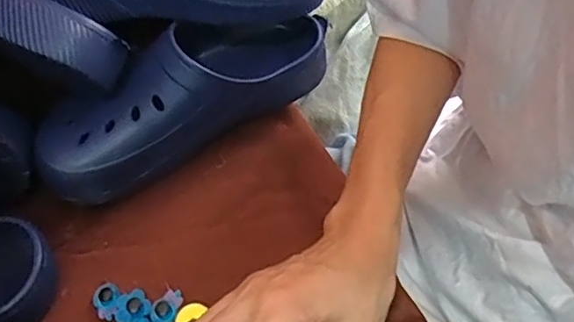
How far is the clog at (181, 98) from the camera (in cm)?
45.6
